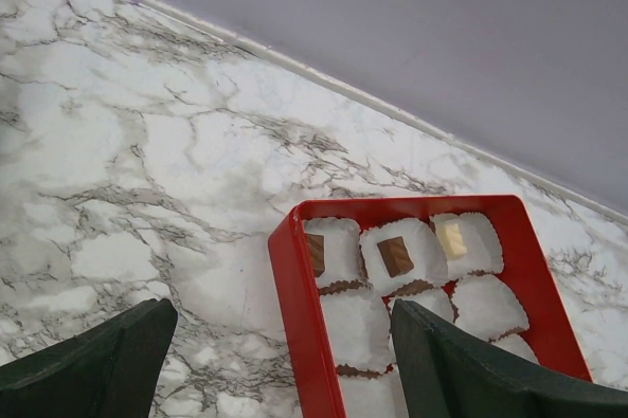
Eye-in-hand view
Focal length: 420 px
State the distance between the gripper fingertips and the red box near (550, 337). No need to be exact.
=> around 35 cm
